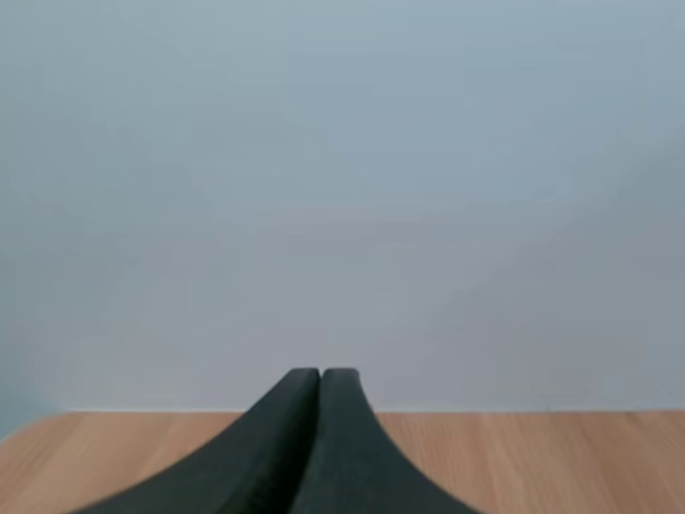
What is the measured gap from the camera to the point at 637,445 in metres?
0.43

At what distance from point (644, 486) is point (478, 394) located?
0.15 meters

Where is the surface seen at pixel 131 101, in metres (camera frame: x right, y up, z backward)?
(-0.157, 0.117, -0.423)

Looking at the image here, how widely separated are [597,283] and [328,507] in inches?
16.92

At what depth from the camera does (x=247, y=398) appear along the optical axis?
51.0 cm

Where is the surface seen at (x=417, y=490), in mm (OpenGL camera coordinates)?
(9, -30, -69)

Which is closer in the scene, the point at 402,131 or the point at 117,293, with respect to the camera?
the point at 402,131

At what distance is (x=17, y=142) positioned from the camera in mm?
444

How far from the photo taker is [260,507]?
0.236 ft

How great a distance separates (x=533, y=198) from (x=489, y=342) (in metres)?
0.13

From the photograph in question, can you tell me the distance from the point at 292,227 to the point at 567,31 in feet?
0.82

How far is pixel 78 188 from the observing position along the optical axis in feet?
1.49

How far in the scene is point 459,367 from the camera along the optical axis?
1.568ft

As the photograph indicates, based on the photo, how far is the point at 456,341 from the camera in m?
0.47

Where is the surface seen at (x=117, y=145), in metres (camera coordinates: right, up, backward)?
(-0.173, 0.086, -0.437)

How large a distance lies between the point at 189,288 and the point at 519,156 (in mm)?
289

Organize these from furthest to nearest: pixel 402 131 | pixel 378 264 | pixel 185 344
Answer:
pixel 185 344 > pixel 378 264 > pixel 402 131

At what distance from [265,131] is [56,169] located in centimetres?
17.1

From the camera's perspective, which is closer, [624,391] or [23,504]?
[23,504]

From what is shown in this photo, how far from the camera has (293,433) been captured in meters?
0.09

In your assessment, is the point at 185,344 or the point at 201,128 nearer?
the point at 201,128

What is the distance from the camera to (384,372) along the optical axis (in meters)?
0.49

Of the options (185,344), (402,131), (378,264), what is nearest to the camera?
(402,131)
